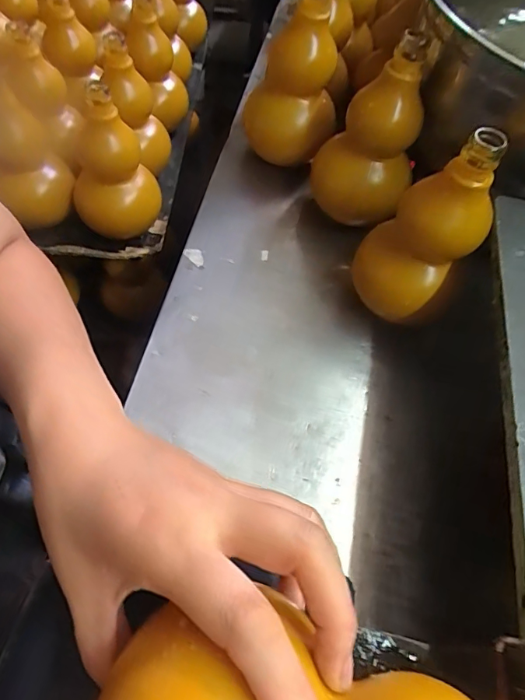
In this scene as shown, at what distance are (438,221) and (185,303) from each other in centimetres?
22.6

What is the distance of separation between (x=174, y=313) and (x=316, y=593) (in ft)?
1.03

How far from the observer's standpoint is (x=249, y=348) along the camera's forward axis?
1.407ft

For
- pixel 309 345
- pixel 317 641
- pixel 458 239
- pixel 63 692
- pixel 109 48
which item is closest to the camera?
pixel 317 641

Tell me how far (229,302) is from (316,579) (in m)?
0.32

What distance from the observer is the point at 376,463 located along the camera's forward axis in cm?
39.2

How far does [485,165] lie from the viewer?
324 mm

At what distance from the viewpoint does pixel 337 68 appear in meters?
0.54

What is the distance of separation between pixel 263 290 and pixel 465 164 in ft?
0.69

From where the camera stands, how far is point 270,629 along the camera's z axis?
0.461 feet

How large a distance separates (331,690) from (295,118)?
49.6 centimetres

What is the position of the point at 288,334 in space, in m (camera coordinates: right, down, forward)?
(0.024, -0.014, 0.449)

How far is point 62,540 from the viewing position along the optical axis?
181 millimetres

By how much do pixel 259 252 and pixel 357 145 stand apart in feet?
0.44

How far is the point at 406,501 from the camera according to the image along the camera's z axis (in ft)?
1.24

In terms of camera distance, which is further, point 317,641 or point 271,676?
point 317,641

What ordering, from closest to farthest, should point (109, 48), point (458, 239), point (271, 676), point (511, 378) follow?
point (271, 676)
point (511, 378)
point (458, 239)
point (109, 48)

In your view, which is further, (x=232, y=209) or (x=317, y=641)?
(x=232, y=209)

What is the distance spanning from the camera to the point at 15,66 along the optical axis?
553mm

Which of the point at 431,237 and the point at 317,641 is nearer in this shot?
the point at 317,641

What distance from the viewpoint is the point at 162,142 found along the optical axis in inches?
24.91

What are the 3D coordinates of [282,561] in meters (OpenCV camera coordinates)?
(0.007, 0.073, 0.163)

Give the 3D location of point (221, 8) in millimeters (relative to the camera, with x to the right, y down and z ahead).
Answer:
(-110, -897, 1239)
